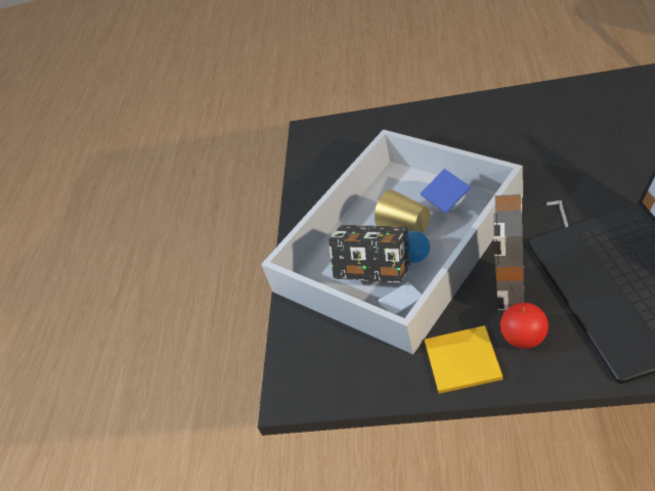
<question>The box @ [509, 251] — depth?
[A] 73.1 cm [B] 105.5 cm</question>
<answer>B</answer>
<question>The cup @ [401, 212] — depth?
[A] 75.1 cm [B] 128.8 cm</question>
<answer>B</answer>
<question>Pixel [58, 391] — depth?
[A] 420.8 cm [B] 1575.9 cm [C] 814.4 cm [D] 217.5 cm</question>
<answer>D</answer>
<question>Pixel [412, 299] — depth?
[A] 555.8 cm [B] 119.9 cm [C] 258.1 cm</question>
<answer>B</answer>
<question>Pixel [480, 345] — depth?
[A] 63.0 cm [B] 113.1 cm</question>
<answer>B</answer>
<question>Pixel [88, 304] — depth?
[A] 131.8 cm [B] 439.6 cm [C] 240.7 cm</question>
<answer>C</answer>
